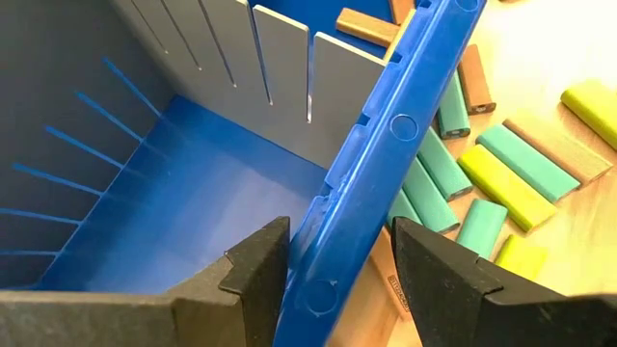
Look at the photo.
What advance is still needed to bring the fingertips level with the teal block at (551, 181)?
Something like 12.0 centimetres.
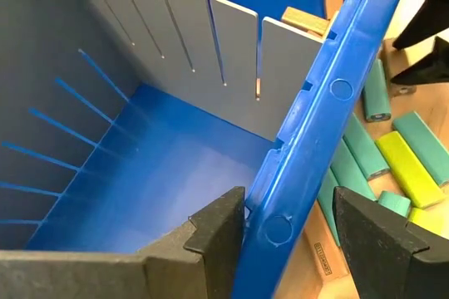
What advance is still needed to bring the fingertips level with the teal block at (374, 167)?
Something like 13.9 centimetres.
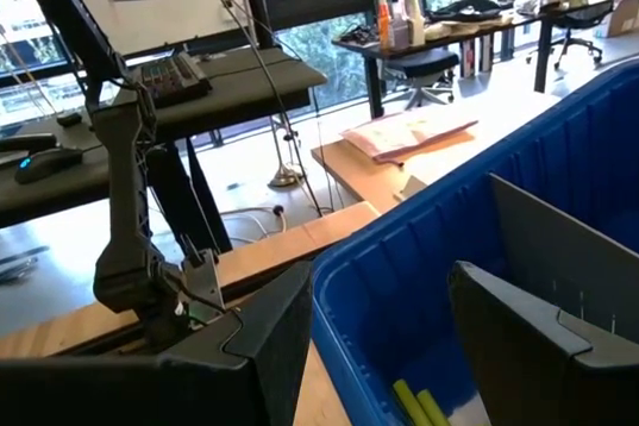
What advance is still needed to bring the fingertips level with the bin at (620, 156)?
Something like 33.3 centimetres.
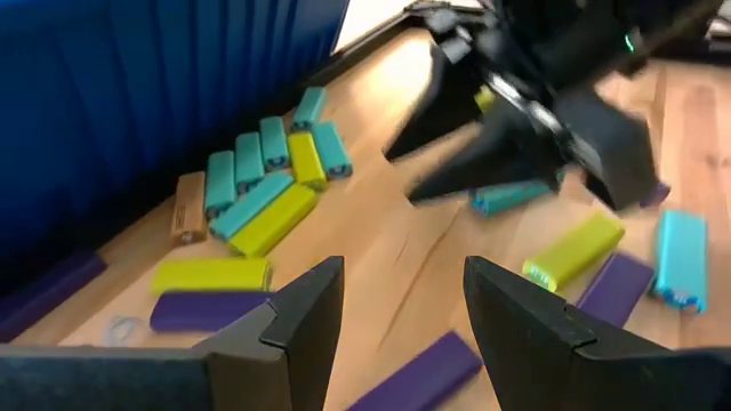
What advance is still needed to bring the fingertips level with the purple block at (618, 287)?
Something like 10.0 centimetres.
